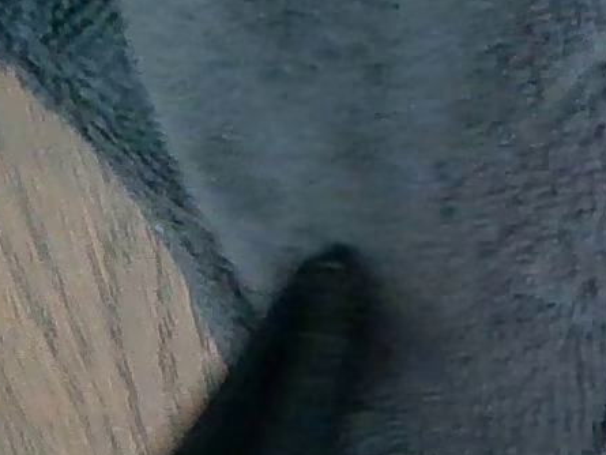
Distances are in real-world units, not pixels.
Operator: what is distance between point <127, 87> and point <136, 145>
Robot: 0.8 centimetres.
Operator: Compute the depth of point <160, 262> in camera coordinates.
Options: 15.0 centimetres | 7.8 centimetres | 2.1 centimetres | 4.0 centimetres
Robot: 15.0 centimetres
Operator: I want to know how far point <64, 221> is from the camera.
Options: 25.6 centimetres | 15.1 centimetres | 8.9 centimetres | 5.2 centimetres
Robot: 15.1 centimetres
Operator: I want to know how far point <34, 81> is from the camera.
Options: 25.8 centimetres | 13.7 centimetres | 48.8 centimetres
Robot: 13.7 centimetres
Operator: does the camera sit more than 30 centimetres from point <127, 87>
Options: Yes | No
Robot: No
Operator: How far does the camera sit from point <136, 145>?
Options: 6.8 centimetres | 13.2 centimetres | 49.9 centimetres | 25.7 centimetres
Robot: 13.2 centimetres
